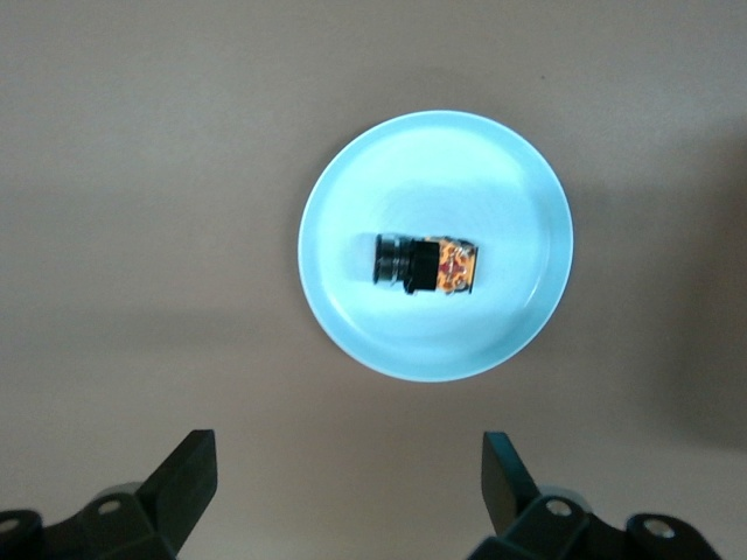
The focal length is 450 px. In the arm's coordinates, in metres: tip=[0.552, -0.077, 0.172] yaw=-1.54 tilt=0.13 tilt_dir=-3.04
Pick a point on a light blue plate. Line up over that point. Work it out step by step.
Light blue plate: at (350, 321)
Spot straight below the gripper: (360, 318)
Offset right in the image ≈ -0.008 m
Offset up in the image ≈ -0.001 m
Image right, in the arm's axes = (cos(yaw), sin(yaw)) = (cos(-1.54), sin(-1.54)) = (0.031, -1.000)
Image up, in the arm's axes = (-sin(yaw), cos(yaw)) = (1.000, 0.031)
Move = offset right * image right + offset up * image up = -0.008 * (0.031, -1.000) + (-0.001) * (1.000, 0.031) = (-0.001, 0.008) m
Target = tip + move = (0.552, -0.077) + (-0.001, 0.008) = (0.551, -0.069) m
Length of the move = sqrt((-0.001)^2 + 0.008^2) = 0.008 m
Lined up before moving (within 0.02 m)? 0.008 < 0.02, so yes
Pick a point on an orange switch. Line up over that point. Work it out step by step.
Orange switch: at (425, 266)
Spot straight below the gripper: (360, 318)
Offset right in the image ≈ 0.043 m
Offset up in the image ≈ 0.044 m
Image right, in the arm's axes = (cos(yaw), sin(yaw)) = (cos(-1.54), sin(-1.54)) = (0.031, -1.000)
Image up, in the arm's axes = (-sin(yaw), cos(yaw)) = (1.000, 0.031)
Move = offset right * image right + offset up * image up = 0.043 * (0.031, -1.000) + 0.044 * (1.000, 0.031) = (0.045, -0.042) m
Target = tip + move = (0.552, -0.077) + (0.045, -0.042) = (0.597, -0.119) m
Length of the move = sqrt(0.045^2 + (-0.042)^2) = 0.062 m
Lined up before moving (within 0.02 m)? 0.062 >= 0.02, so no
